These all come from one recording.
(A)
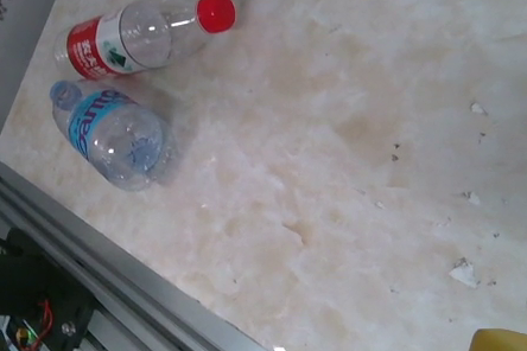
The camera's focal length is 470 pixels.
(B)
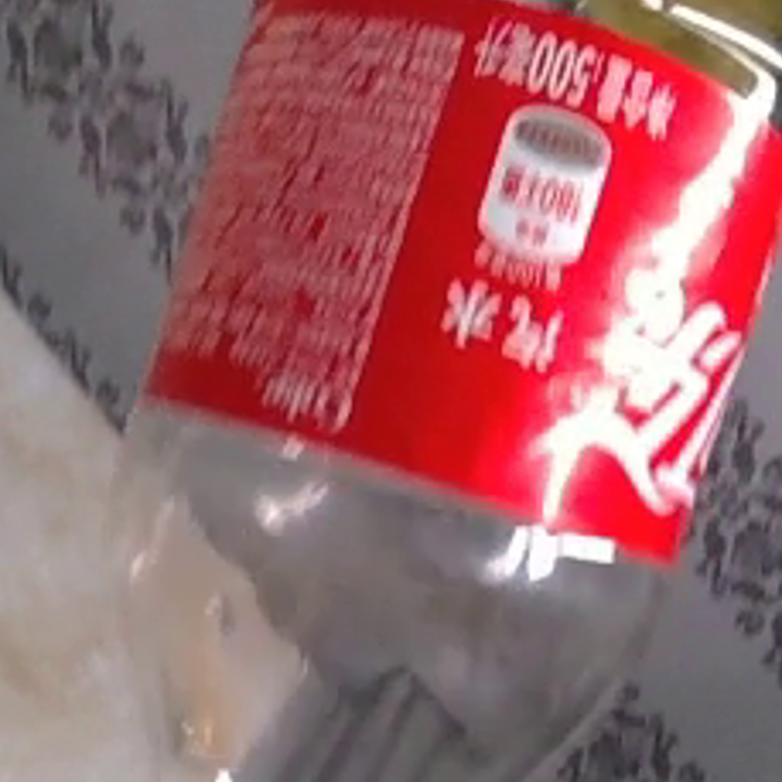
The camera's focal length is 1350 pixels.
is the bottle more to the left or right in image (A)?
Left.
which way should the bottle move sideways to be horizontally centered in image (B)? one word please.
Left.
